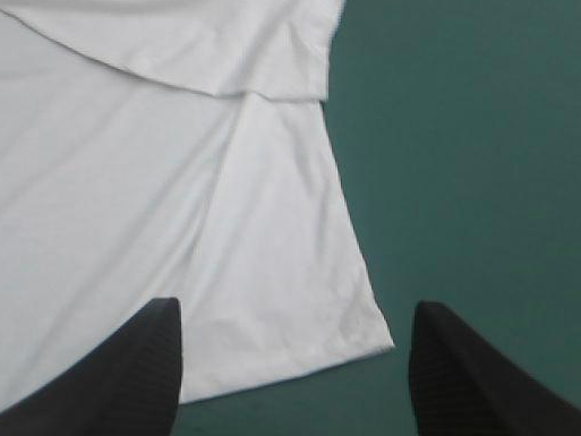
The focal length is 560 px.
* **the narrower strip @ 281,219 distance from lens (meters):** 0.484
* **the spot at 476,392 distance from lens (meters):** 0.087
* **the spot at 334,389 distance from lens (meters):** 0.430
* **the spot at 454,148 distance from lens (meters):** 0.537
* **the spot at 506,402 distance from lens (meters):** 0.082
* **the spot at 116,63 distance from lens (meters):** 0.541
